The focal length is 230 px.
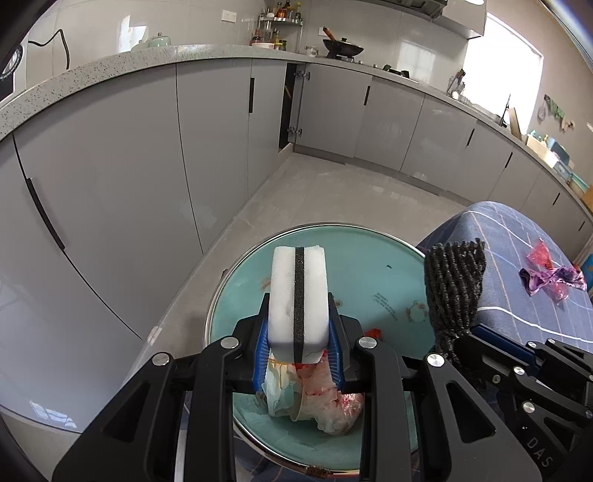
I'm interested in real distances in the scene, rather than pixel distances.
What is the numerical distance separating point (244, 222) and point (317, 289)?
40.12 inches

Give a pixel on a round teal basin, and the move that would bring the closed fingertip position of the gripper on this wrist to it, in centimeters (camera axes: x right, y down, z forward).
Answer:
(389, 260), offset (10.1, -1.7, 10.4)

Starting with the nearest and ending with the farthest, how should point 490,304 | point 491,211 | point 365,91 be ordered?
point 490,304, point 491,211, point 365,91

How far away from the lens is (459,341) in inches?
4.05

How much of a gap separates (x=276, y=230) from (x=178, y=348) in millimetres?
683

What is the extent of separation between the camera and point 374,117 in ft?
4.465

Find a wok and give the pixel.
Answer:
(343, 46)

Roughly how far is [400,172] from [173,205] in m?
1.600

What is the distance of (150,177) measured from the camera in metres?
0.442

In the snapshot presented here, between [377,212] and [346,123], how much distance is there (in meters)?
0.696

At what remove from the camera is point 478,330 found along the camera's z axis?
0.335 ft

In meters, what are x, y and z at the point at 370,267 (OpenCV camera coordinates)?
(0.084, 0.027, 0.253)

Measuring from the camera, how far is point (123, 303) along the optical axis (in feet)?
1.453

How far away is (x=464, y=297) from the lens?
11.4 centimetres

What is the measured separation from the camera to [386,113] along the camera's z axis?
1309 mm

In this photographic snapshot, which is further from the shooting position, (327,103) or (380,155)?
(380,155)

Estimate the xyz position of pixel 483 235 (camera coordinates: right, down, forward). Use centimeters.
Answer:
(25.0, -1.1, 23.1)

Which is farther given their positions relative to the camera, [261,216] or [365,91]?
[365,91]

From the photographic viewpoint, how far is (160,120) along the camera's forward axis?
39.5 centimetres
